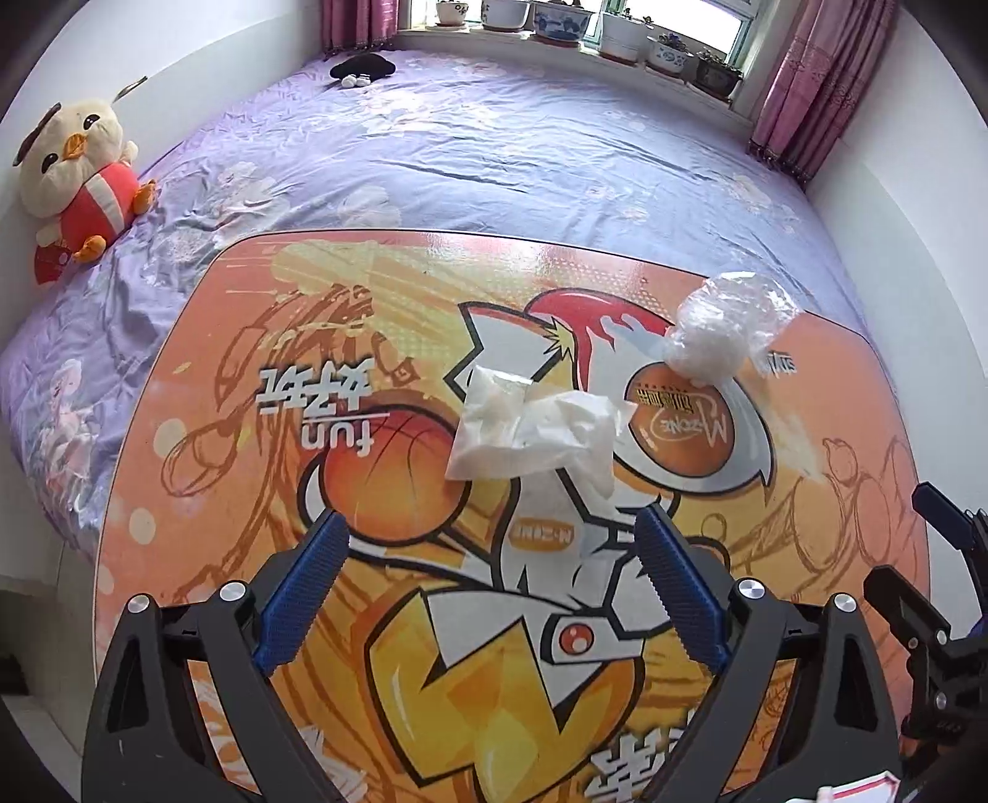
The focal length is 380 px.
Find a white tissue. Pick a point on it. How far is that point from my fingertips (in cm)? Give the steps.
Where the fingertips would meet: at (492, 505), depth ≈ 13.1 cm
White tissue: at (519, 427), depth ≈ 13.6 cm
Ahead = object depth - fingertip depth = 13.6 - 13.1 = 0.5 cm
Right of the fingertips ≈ 1.0 cm
Down from the fingertips ≈ -2.7 cm
Total distance = √(ahead² + right² + down²) = √(0.5² + 1.0² + (-2.7)²) = 2.9 cm
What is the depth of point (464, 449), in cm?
13.8
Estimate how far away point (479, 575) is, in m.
0.124
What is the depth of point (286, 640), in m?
0.066
